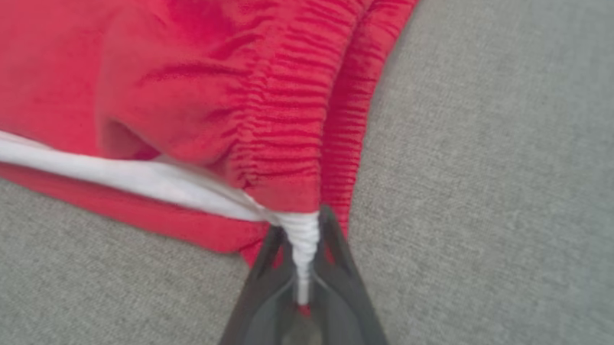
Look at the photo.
Compute the depth of the spot at pixel (427, 266) in camera coordinates. Report lengths in m. Answer in JSON.
Answer:
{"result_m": 0.099}
Which is closer: the spot at pixel (362, 140), the spot at pixel (495, 310)? Answer in JSON.
Answer:
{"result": "spot at pixel (495, 310)"}
Give the depth of the spot at pixel (224, 8) relative to the camera. Report lengths in m. Answer in JSON.
Answer:
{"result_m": 0.108}
What's the length of the vector from the spot at pixel (362, 140) to the spot at pixel (495, 310)? Report lengths in m. Answer in JSON.
Answer:
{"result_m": 0.056}
whats closer to the camera the spot at pixel (67, 159) or the spot at pixel (589, 312)
Answer in JSON.
Answer:
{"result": "spot at pixel (589, 312)"}
What's the depth to the spot at pixel (171, 175)? Report lengths in m. Answer in JSON.
Answer:
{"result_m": 0.108}
The spot at pixel (427, 266) to the spot at pixel (67, 159), how far? Report lengths in m. Answer in JSON.
Answer:
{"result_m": 0.110}
